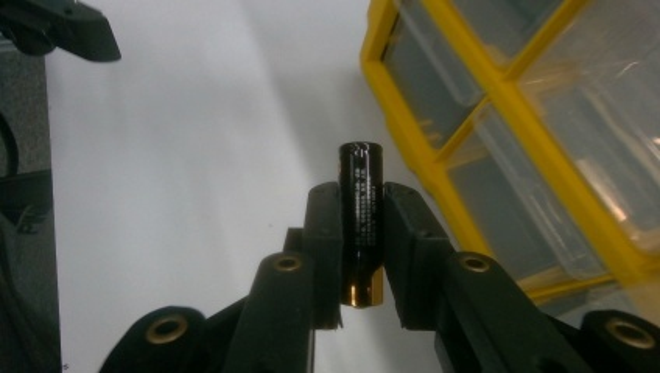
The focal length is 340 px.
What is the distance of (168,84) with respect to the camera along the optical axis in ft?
0.996

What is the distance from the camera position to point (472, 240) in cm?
25.9

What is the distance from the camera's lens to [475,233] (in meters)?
0.260

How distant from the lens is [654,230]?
6.03 inches

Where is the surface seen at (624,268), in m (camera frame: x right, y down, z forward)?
(0.140, 0.038, 0.159)

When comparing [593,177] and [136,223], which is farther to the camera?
[136,223]

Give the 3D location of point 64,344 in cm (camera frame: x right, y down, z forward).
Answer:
(-16.2, 9.6, 20.5)

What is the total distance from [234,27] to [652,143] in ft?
1.136

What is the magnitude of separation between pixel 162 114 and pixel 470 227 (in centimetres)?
27.2

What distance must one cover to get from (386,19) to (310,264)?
0.908ft

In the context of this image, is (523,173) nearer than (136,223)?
Yes

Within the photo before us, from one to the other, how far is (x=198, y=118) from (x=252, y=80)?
6.6cm

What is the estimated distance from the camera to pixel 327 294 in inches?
2.92

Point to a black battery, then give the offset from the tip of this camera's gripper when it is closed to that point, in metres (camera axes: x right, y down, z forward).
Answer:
[358, 213], offset (-0.001, -0.001, -0.023)

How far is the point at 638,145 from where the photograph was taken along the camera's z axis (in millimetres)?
153

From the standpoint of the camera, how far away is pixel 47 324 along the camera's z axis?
11.16 inches

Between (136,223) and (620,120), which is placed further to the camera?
(136,223)

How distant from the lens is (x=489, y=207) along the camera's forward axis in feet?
0.819
